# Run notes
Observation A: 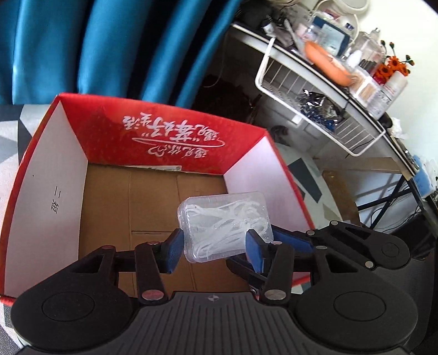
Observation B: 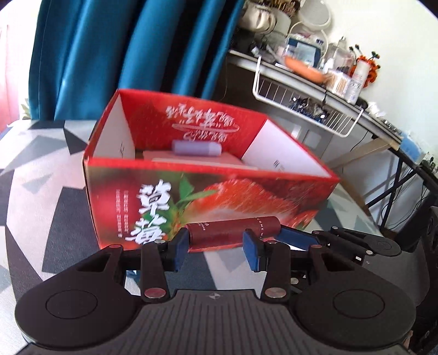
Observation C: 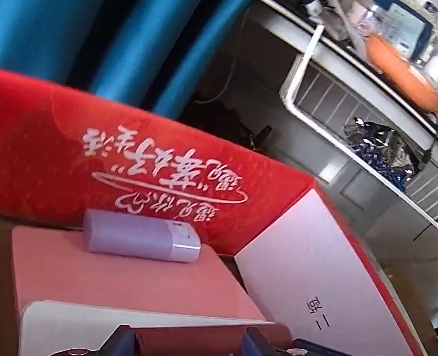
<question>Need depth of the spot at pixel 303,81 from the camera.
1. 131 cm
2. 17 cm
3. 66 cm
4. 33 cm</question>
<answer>3</answer>
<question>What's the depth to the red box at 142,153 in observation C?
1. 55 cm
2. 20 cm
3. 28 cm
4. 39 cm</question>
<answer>3</answer>
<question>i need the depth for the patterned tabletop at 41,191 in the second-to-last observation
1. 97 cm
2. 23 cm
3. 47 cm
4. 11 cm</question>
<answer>2</answer>
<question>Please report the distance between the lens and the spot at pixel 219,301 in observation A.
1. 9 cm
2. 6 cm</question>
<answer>2</answer>
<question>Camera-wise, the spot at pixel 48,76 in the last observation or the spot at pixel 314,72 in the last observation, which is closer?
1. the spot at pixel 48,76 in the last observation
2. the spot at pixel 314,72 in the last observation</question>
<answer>1</answer>
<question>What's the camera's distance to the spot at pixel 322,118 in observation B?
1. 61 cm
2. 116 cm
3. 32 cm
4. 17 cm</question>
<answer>1</answer>
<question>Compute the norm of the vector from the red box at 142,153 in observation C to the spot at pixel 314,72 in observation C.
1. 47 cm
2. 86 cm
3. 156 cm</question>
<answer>1</answer>
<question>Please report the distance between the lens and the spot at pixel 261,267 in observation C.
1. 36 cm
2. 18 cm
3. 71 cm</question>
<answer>1</answer>
